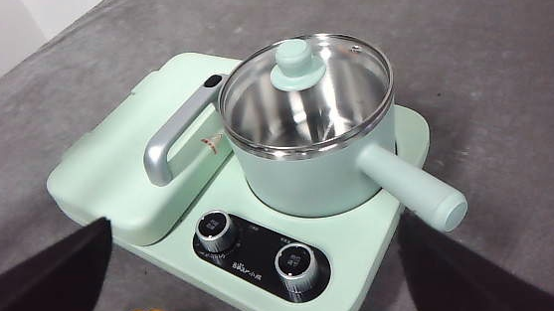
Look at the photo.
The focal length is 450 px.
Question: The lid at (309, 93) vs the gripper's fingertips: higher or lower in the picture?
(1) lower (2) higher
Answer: (2)

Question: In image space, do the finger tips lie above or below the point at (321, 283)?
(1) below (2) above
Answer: (2)

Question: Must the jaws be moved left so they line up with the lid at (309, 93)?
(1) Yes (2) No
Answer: (2)

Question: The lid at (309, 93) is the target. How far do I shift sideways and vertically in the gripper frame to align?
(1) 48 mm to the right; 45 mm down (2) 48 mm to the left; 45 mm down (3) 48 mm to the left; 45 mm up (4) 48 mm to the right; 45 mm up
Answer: (1)

